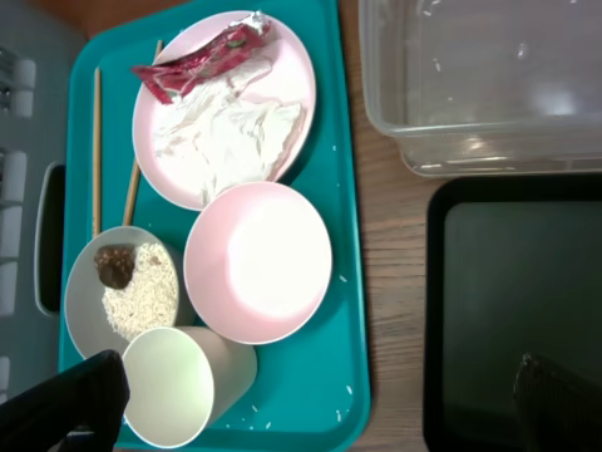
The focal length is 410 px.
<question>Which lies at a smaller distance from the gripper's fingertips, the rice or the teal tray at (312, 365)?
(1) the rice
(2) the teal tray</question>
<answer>2</answer>
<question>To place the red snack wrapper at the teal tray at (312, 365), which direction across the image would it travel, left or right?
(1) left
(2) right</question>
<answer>2</answer>
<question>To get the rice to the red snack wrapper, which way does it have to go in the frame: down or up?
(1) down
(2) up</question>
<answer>2</answer>
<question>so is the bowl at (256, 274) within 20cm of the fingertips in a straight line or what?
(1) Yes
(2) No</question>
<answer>2</answer>
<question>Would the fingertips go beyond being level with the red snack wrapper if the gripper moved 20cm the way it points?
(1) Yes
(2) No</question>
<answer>2</answer>
